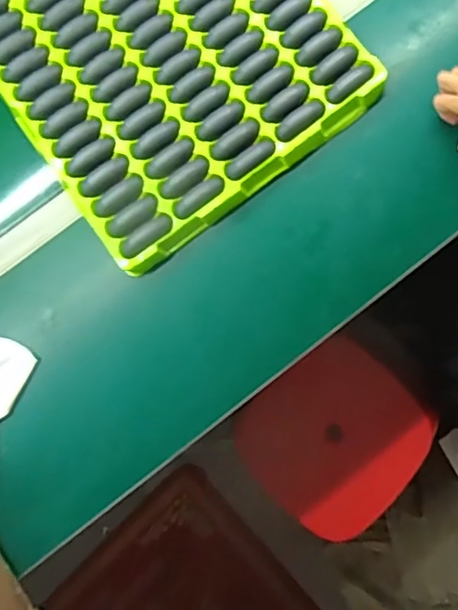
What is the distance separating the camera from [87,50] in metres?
0.669

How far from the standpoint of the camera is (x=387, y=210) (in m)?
0.635

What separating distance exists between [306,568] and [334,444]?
555 mm

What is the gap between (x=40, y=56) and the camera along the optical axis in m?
0.681

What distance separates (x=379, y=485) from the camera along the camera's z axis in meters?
0.933

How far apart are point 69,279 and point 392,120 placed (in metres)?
0.439

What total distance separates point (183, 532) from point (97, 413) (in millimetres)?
879

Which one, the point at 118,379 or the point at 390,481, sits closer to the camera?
the point at 118,379

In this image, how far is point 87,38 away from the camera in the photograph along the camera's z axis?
2.192 feet

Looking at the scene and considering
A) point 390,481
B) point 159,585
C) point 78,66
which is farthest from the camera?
point 159,585

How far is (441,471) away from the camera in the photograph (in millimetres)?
1091

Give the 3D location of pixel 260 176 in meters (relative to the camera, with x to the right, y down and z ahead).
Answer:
(0.039, -0.156, 0.637)

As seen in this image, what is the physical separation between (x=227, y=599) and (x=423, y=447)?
77.5 centimetres

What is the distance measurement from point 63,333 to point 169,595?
0.986 meters

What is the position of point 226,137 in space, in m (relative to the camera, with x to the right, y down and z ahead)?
(-0.003, -0.202, 0.630)

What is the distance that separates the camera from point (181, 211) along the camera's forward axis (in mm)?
646

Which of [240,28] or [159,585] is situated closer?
[240,28]

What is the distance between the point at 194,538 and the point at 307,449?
2.251ft

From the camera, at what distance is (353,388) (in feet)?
2.980

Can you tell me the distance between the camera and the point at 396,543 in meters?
1.129

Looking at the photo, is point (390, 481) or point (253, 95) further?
point (390, 481)

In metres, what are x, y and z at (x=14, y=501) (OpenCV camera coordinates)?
(-0.230, 0.206, 0.713)

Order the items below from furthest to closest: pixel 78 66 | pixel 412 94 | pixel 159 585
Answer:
pixel 159 585 → pixel 78 66 → pixel 412 94
